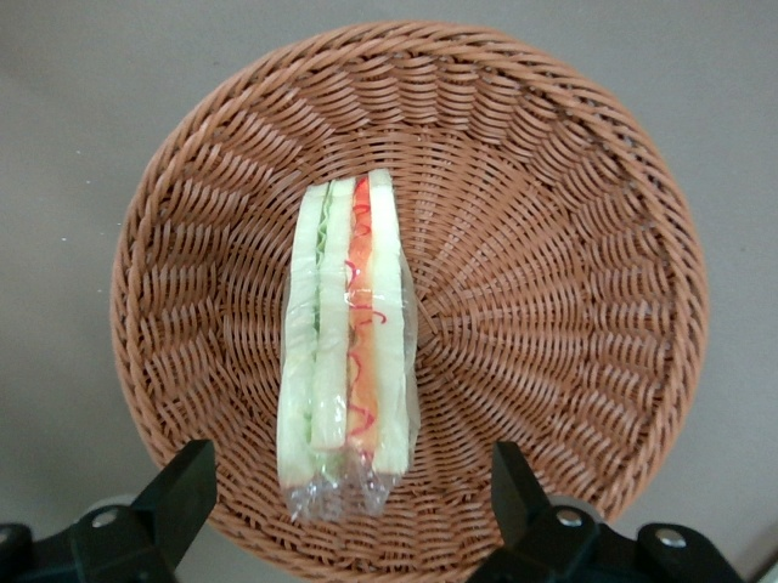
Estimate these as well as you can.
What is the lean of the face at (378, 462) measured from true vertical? 76°
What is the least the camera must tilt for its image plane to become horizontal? 10°
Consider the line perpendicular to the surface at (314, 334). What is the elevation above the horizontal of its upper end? 44°
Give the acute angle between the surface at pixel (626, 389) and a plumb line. 25°
